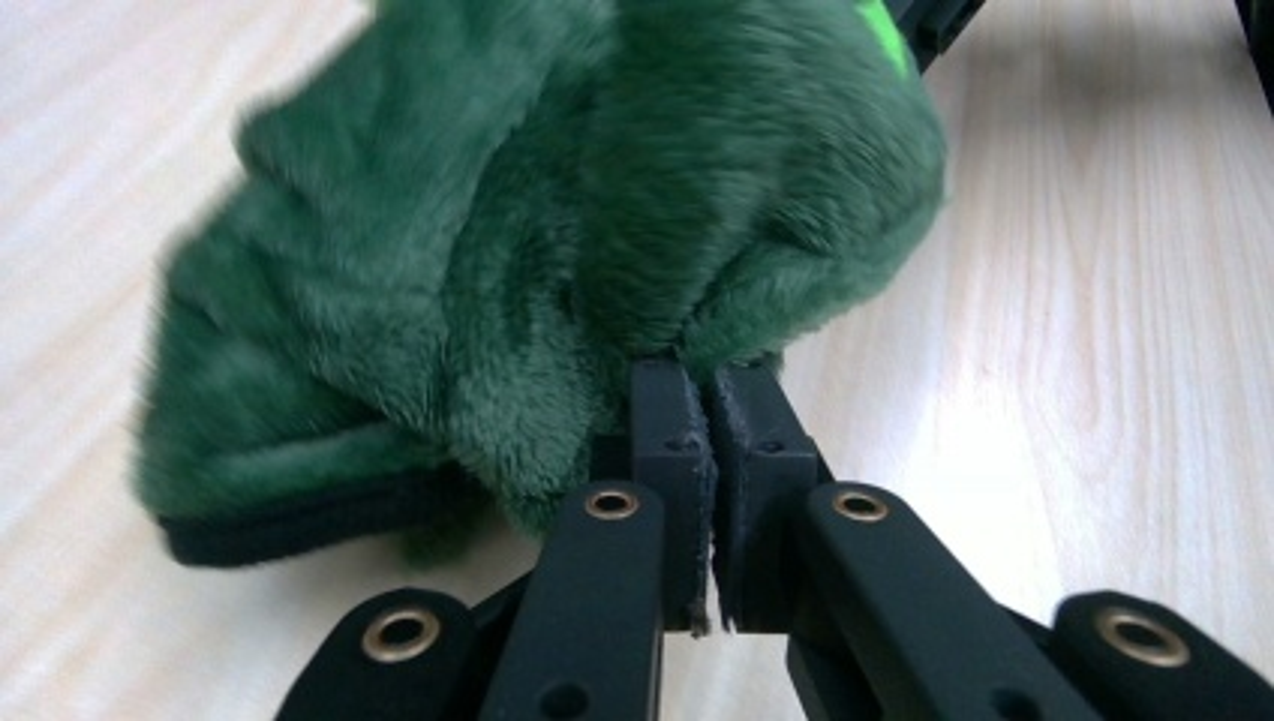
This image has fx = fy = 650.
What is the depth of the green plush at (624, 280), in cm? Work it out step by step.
True size ≈ 10.4 cm
Endpoints: (169, 280), (884, 280)
Size in the image = 884 - 169 = 715 px
Distance = focal length · true size / size in the image = 650 · 10.4 / 715 = 9.5 cm
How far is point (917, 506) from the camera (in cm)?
14.7
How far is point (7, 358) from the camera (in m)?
0.161
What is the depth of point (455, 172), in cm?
9.4
